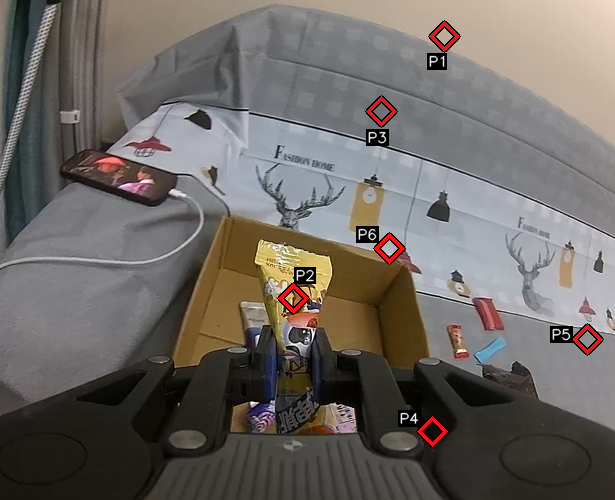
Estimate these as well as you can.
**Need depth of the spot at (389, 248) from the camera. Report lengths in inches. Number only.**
29.1

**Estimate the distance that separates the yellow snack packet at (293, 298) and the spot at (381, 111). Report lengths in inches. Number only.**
25.6

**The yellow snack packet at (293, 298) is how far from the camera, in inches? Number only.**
5.7

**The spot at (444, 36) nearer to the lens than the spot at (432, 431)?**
no

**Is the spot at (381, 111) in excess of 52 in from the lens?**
no

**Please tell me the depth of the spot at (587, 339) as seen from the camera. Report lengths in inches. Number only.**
27.4

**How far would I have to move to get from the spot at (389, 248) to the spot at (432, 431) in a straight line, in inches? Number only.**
26.8

